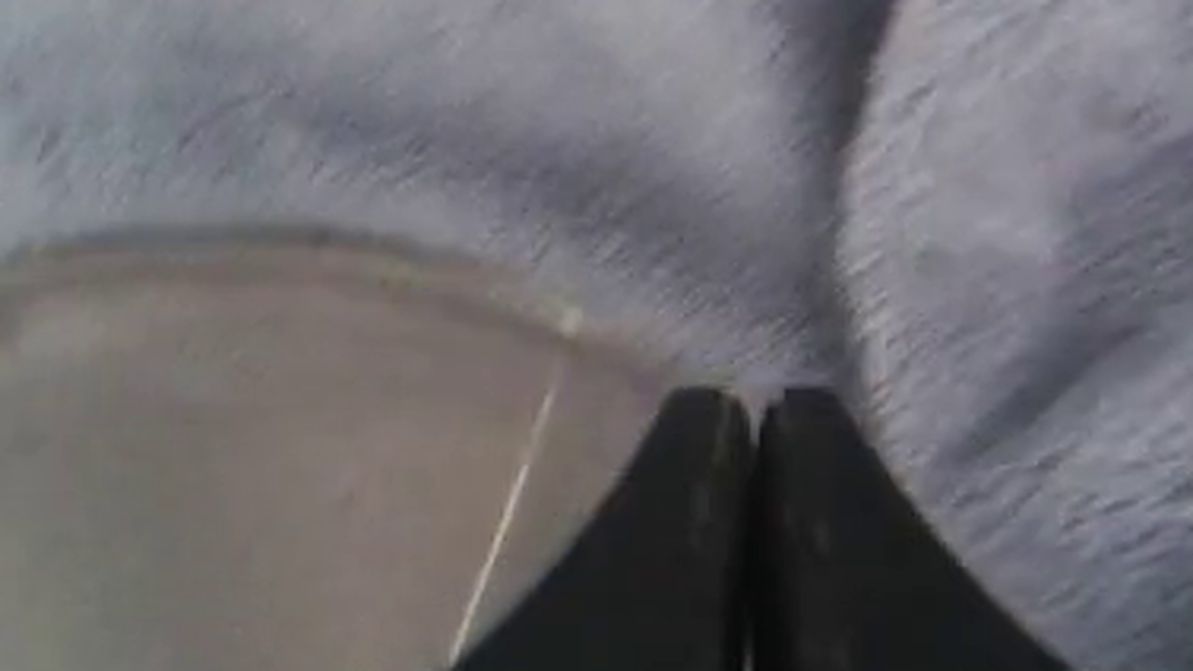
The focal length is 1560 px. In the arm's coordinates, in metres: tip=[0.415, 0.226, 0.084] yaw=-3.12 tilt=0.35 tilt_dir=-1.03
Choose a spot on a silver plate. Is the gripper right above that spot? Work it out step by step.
Silver plate: at (96, 536)
Where the gripper would land: (849, 367)
Offset right in the picture: about -0.109 m
Offset up in the picture: about -0.030 m
Picture right, in the arm's axes = (cos(yaw), sin(yaw)) = (cos(-3.12), sin(-3.12)) = (-1.000, -0.022)
Picture up, in the arm's axes = (-sin(yaw), cos(yaw)) = (0.022, -1.000)
Move = offset right * picture right + offset up * picture up = -0.109 * (-1.000, -0.022) + (-0.030) * (0.022, -1.000) = (0.108, 0.032) m
Goal = tip + move = (0.415, 0.226) + (0.108, 0.032) = (0.523, 0.258) m
Length of the move = sqrt(0.108^2 + 0.032^2) = 0.113 m
Lined up (within 0.02 m)? 0.113 >= 0.02, so no
